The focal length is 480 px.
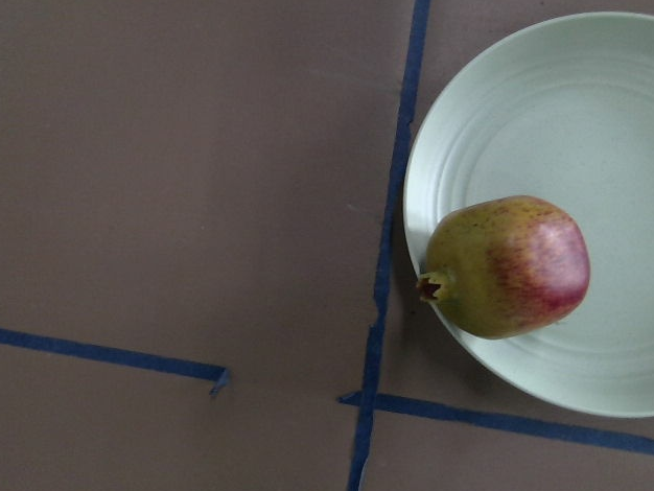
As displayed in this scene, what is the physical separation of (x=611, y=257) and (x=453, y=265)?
12.1cm

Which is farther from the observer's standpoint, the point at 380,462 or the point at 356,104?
the point at 356,104

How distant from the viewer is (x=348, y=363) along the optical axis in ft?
1.004

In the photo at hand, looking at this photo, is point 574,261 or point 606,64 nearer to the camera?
point 574,261

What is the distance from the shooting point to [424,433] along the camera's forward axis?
29.7 cm

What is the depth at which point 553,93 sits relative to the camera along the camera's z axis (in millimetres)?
298

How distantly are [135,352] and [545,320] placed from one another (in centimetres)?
25.1

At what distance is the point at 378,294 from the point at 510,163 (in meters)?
0.115

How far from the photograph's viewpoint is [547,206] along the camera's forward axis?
237 mm

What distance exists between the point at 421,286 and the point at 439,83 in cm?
15.0

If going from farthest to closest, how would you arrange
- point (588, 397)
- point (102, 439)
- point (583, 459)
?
point (102, 439) > point (583, 459) > point (588, 397)

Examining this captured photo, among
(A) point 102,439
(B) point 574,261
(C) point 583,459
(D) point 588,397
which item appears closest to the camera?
(B) point 574,261

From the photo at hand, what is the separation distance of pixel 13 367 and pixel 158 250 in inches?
5.07

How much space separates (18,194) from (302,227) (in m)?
0.204

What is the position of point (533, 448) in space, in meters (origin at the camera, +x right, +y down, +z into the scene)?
(0.124, 0.122, 0.290)

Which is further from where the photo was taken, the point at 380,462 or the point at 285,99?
the point at 285,99

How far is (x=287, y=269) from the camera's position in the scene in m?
0.316

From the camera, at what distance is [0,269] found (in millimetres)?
336

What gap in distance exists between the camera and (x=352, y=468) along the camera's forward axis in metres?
0.300

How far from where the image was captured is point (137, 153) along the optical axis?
0.334 metres

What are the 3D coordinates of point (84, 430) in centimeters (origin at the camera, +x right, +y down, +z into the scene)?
(-16.1, 12.3, 32.0)

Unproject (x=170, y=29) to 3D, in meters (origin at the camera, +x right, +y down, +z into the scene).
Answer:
(-0.110, -0.152, 0.339)

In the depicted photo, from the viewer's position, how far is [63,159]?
0.339 m
